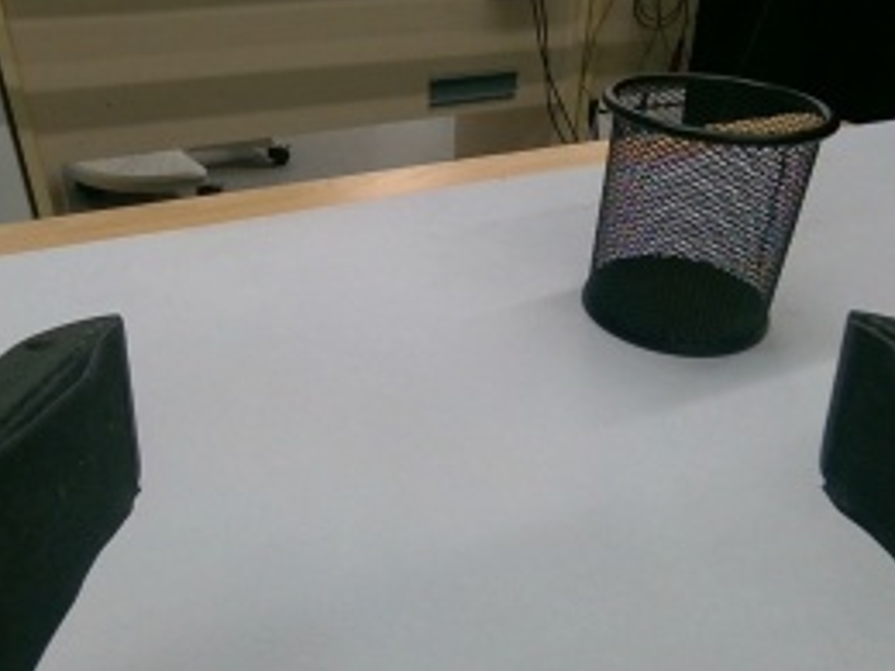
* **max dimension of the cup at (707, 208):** 13 cm
